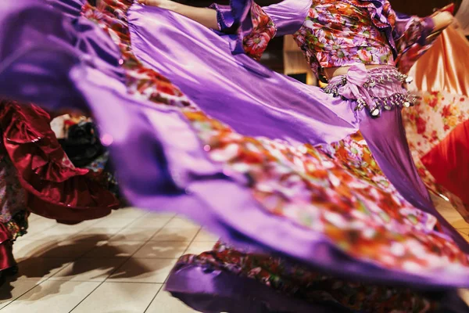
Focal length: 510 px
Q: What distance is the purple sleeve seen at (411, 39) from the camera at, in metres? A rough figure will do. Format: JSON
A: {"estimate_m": 1.9}
